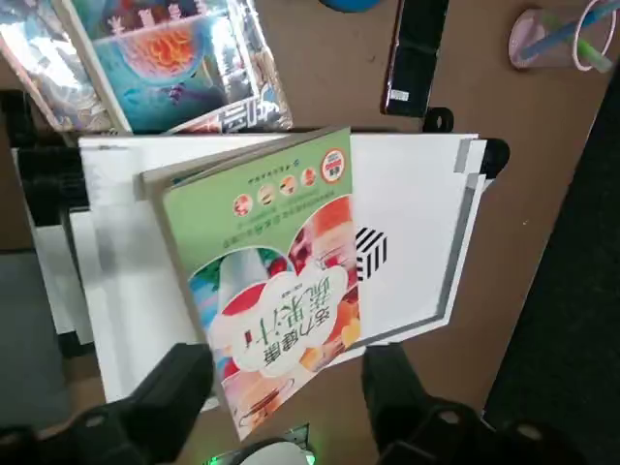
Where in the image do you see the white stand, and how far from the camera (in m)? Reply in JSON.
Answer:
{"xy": [418, 243], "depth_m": 0.448}

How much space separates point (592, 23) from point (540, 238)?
459 mm

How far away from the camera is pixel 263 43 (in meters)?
0.377

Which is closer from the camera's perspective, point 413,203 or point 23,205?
point 23,205

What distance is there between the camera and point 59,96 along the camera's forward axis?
31.1 centimetres

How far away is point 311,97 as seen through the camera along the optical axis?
434mm

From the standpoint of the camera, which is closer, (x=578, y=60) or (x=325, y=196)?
(x=325, y=196)

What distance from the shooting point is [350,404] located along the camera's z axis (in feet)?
2.292

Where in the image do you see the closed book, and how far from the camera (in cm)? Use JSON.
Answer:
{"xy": [276, 282], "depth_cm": 31.2}

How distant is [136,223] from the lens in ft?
0.863

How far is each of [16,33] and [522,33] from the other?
2.028 ft

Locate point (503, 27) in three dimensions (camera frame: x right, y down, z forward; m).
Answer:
(0.278, -0.305, 0.542)

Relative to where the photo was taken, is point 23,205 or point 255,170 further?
point 23,205

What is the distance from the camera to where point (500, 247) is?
75.4cm

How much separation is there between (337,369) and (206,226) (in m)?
0.468

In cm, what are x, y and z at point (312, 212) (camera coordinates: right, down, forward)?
(-0.1, -2.0, 31.6)

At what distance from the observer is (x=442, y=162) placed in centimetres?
41.5

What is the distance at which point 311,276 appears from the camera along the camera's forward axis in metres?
0.341
